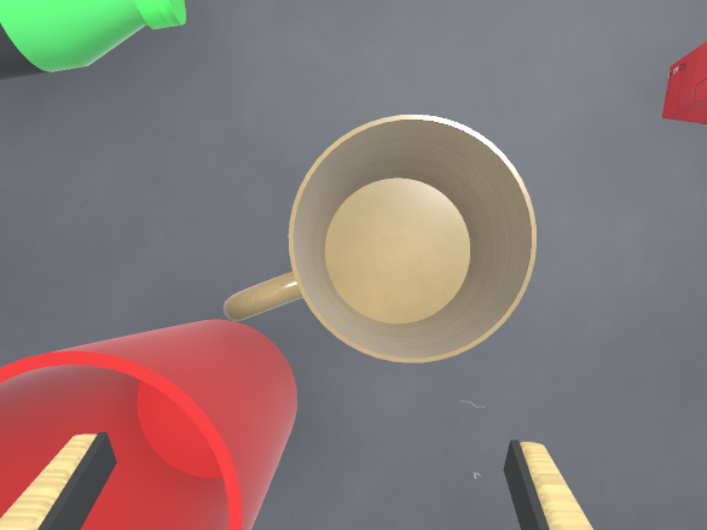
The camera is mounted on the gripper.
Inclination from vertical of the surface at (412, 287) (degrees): 90
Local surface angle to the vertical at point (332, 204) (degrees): 8
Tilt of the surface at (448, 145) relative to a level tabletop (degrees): 88
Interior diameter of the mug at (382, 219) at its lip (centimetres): 8
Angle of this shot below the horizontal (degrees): 88
